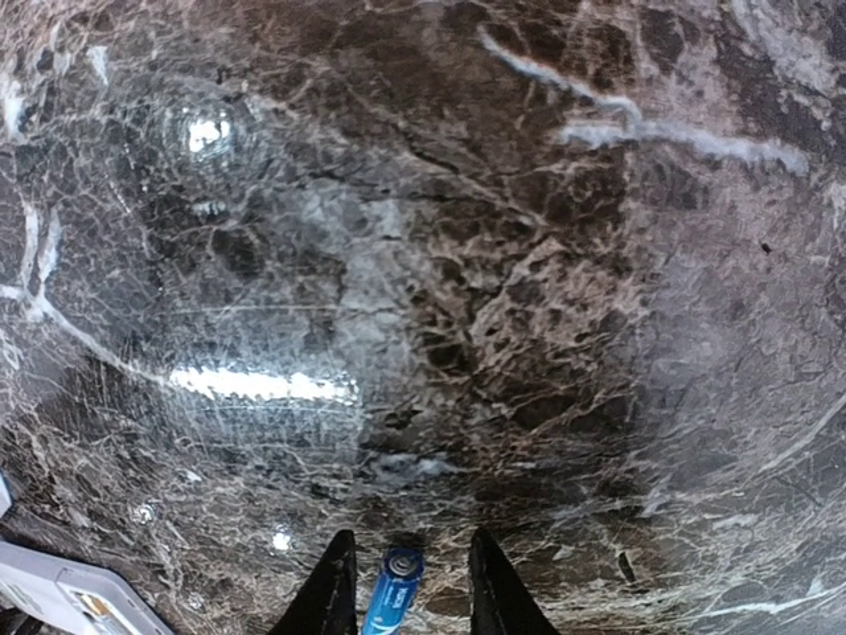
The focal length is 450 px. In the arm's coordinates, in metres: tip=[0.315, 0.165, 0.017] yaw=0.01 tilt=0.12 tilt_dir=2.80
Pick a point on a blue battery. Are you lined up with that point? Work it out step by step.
Blue battery: at (401, 574)
Spot straight below the gripper: (414, 531)
Offset right in the picture ≈ -0.003 m
Offset up in the picture ≈ -0.008 m
Picture right, in the arm's axes = (cos(yaw), sin(yaw)) = (cos(0.01), sin(0.01)) = (1.000, 0.010)
Picture up, in the arm's axes = (-sin(yaw), cos(yaw)) = (-0.010, 1.000)
Move = offset right · picture right + offset up · picture up = -0.003 · (1.000, 0.010) + (-0.008) · (-0.010, 1.000) = (-0.003, -0.008) m
Goal = tip + move = (0.315, 0.165) + (-0.003, -0.008) = (0.312, 0.157) m
Length of the move = √((-0.003)² + (-0.008)²) = 0.009 m
Lined up (within 0.02 m)? 0.009 < 0.02, so yes
